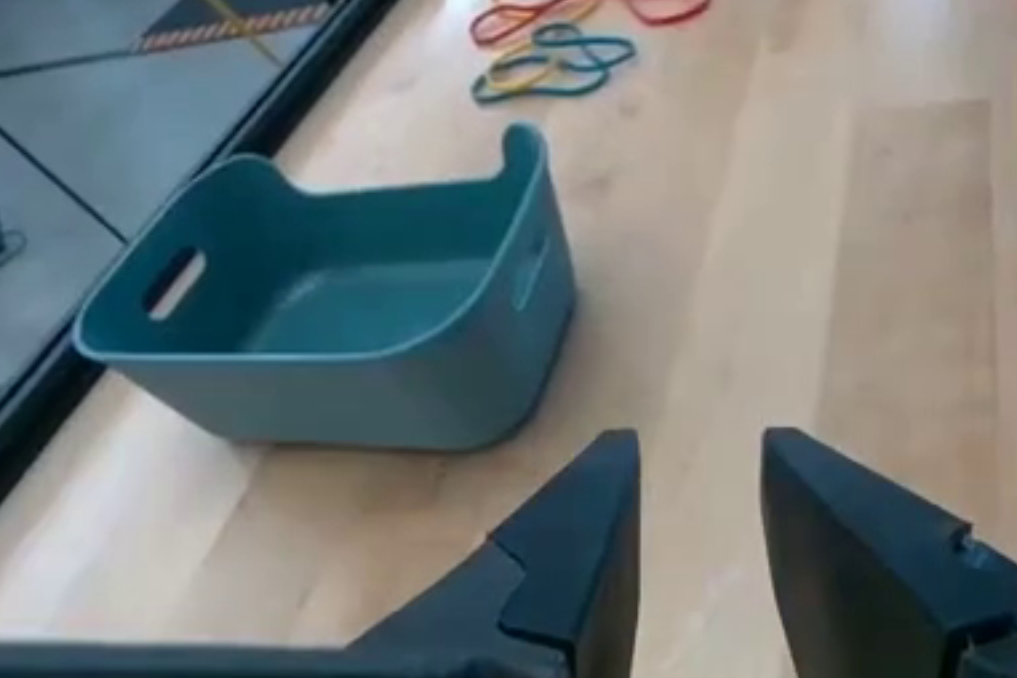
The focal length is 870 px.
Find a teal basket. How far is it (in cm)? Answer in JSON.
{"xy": [324, 318], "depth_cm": 34.0}
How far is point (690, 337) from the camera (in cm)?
28.0
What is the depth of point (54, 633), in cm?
27.4
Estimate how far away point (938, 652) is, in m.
0.06
